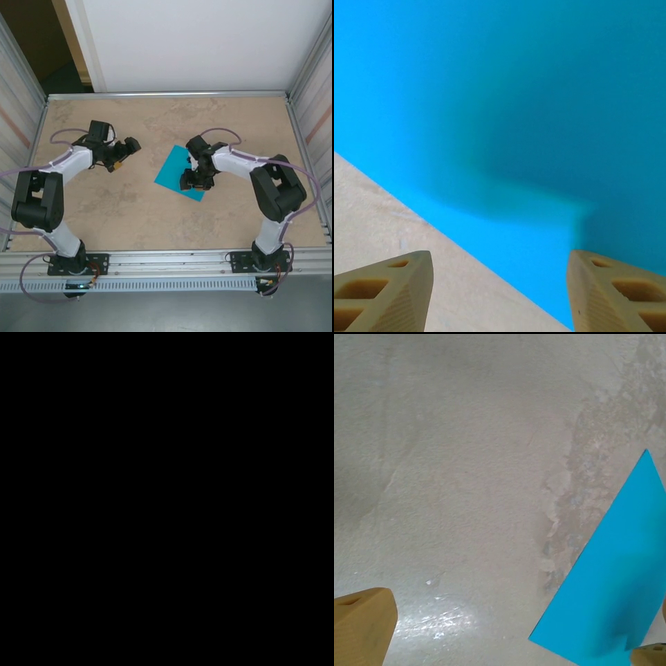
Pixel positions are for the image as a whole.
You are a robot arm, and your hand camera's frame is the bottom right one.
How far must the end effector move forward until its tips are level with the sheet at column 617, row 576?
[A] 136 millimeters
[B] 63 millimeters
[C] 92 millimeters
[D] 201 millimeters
[A]
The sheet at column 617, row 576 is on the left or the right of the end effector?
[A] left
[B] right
[B]
